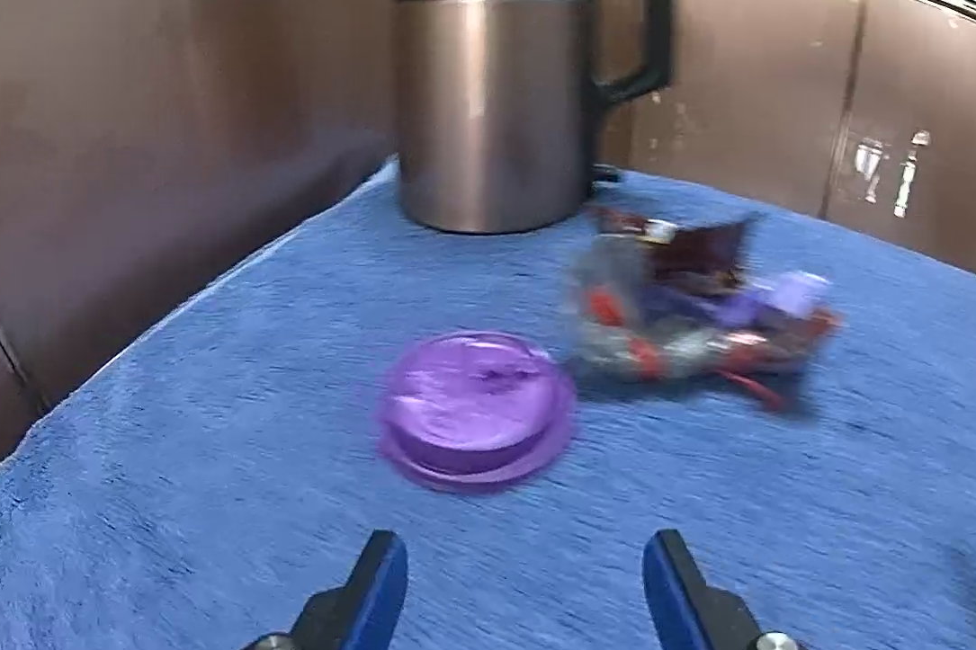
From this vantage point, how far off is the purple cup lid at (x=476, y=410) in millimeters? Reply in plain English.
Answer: About 219 millimetres.
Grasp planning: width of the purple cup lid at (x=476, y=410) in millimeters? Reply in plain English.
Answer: About 81 millimetres.
